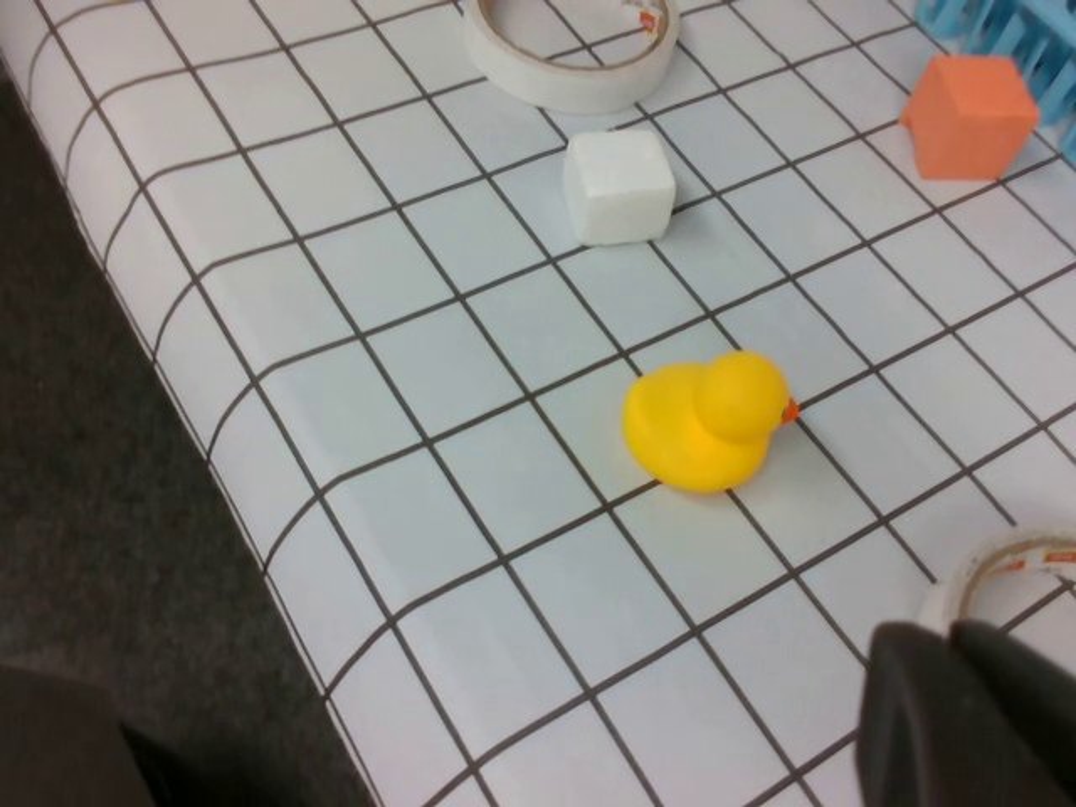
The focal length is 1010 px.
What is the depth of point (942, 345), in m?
0.40
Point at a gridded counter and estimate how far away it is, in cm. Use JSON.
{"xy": [419, 337], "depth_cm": 36.6}
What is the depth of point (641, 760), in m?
0.30
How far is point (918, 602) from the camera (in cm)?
33.8
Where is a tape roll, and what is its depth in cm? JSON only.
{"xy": [992, 569], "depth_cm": 32.7}
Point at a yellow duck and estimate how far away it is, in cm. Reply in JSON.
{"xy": [705, 419], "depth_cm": 32.6}
